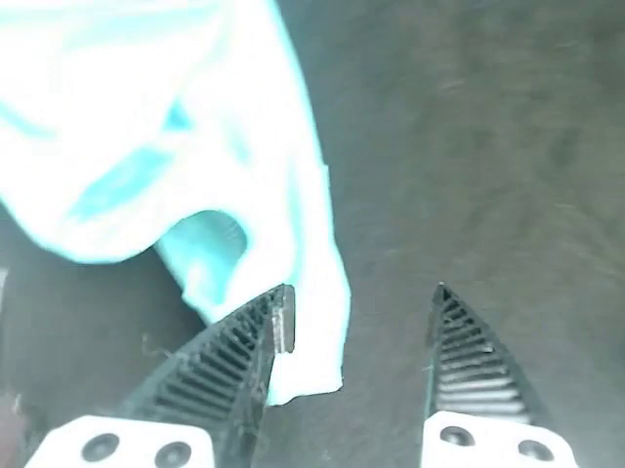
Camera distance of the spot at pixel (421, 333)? 22.1cm, roughly.
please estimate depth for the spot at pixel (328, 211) 20.5cm.
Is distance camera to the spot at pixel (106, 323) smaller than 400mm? yes
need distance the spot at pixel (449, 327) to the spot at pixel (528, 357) Around 14.6cm.
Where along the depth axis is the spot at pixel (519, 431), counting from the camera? The spot at pixel (519, 431) sits about 7.7cm away.
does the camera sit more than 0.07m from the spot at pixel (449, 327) yes
